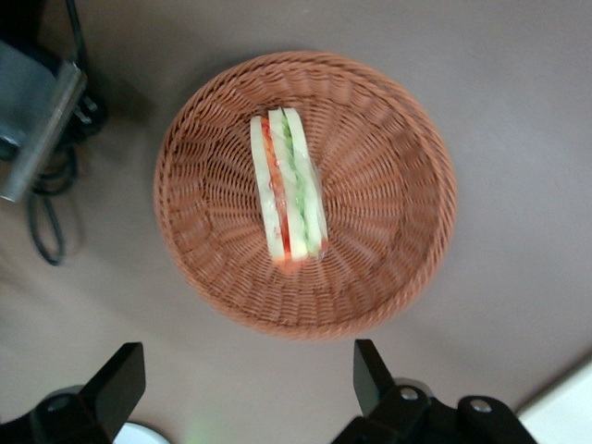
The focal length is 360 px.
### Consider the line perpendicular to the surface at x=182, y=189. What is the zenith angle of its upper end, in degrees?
60 deg

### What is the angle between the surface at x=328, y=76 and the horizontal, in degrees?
59 deg

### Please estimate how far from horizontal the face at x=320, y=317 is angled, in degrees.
57 deg

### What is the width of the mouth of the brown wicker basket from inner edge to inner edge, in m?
0.27 m

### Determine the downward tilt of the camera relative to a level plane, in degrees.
68 deg

